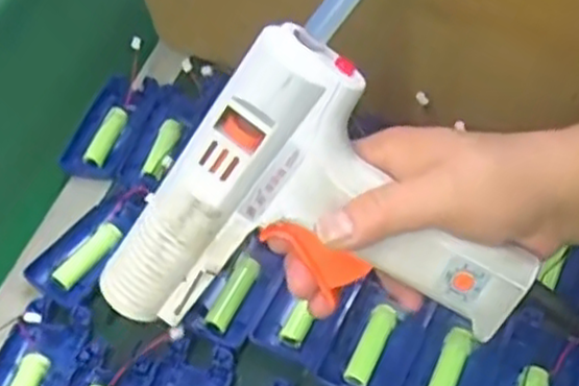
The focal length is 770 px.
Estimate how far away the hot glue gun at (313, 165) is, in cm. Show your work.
Edge pixels: (190, 136), (488, 340)
Physical size ~ 17.5 cm
Apparent size = sqrt((488 - 190)**2 + (340 - 136)**2) = 361 px
Depth = focal length * physical size / apparent size = 770 * 17.5 / 361 = 37.3 cm
